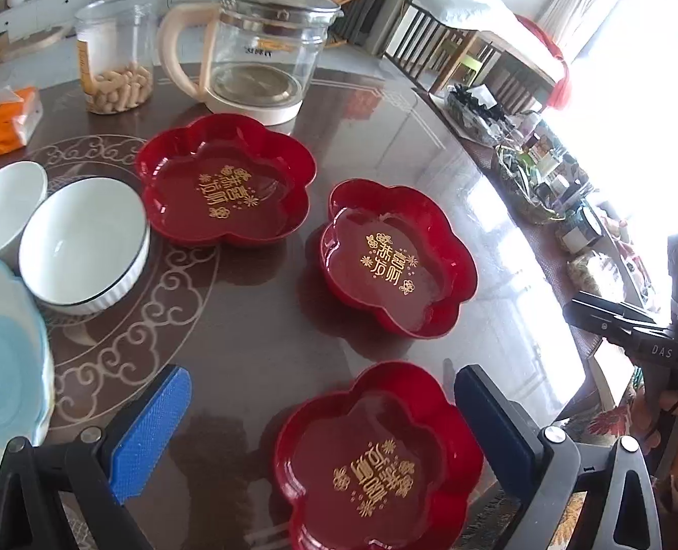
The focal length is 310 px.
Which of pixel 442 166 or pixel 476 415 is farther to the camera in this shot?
pixel 442 166

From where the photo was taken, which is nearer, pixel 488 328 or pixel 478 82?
pixel 488 328

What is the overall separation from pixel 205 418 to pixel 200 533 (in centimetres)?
9.4

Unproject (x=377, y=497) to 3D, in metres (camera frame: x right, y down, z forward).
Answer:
(0.034, 0.180, 0.206)

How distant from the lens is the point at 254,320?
0.251 m

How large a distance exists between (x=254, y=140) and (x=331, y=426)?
296mm

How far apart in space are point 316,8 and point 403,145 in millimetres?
265

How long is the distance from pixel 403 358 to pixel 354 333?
0.180 feet

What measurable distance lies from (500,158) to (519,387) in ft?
1.780

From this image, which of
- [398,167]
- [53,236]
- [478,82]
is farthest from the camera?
[478,82]

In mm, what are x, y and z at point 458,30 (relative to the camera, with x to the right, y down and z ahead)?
(739, -1460, 1356)

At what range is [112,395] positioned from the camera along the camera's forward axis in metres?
0.177

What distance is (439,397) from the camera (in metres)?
0.236

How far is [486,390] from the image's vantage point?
8.7cm

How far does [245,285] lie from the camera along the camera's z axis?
26.2 centimetres

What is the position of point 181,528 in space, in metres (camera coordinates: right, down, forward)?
(-0.110, 0.184, 0.149)

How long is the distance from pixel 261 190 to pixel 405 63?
7.039ft

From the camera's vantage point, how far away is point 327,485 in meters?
0.200

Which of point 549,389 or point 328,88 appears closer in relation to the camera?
point 549,389

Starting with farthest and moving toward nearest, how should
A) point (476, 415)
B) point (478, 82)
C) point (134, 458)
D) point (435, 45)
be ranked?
1. point (478, 82)
2. point (435, 45)
3. point (476, 415)
4. point (134, 458)

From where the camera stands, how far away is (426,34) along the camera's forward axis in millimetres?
1619

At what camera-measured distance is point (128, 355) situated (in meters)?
0.196

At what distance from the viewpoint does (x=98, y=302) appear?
16.1cm
